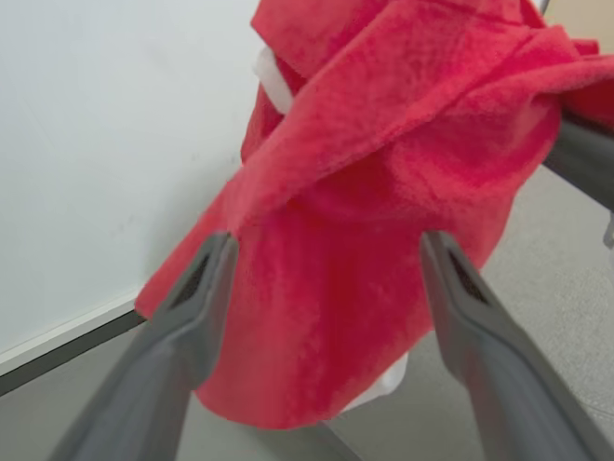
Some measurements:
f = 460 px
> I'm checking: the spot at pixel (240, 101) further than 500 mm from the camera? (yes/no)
Yes.
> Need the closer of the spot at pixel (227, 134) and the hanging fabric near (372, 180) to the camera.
The hanging fabric near (372, 180).
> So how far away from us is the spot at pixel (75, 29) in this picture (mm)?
484 mm from the camera.
